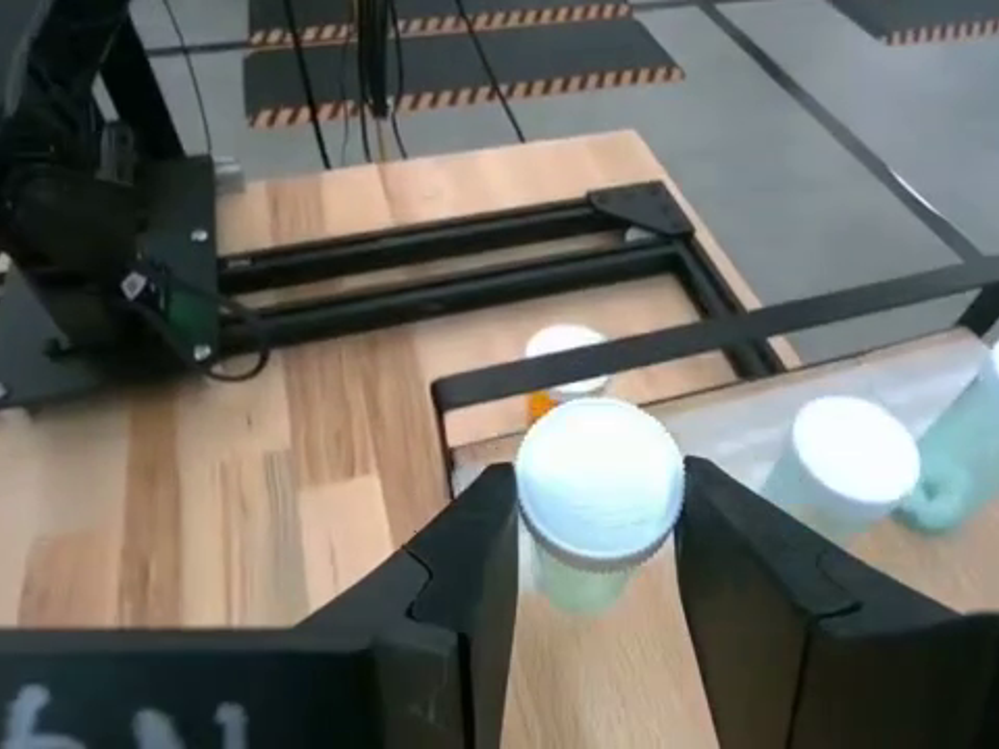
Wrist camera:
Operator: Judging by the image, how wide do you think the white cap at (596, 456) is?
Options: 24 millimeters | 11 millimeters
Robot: 24 millimeters
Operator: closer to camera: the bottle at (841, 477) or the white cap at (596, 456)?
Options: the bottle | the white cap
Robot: the white cap
